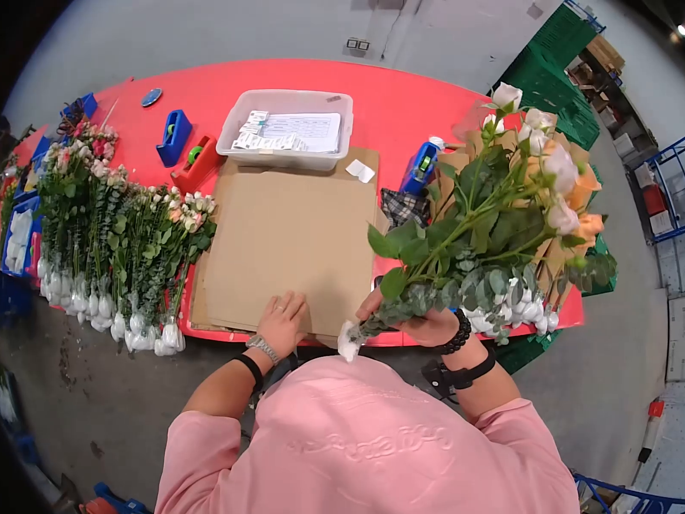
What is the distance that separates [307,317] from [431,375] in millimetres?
323

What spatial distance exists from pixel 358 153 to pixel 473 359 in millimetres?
746

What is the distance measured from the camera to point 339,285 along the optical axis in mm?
670

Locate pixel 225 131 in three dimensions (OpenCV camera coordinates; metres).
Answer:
(-0.381, -0.398, 0.713)

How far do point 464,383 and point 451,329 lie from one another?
11.1 cm

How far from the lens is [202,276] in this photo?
699mm

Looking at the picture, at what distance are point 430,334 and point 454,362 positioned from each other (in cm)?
9.2

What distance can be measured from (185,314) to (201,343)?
0.798m

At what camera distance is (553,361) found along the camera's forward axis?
1525 mm

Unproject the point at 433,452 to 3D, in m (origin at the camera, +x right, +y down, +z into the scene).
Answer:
(0.086, 0.199, 0.202)

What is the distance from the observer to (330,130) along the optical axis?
829mm

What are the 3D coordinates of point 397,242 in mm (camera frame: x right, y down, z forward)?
(58, -16, 273)

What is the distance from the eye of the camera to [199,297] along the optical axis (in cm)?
69.3

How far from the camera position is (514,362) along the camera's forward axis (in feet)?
4.467

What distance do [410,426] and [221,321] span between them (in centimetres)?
59.7

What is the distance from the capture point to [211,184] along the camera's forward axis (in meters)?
0.811

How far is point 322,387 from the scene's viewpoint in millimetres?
346

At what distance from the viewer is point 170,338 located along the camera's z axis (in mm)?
601
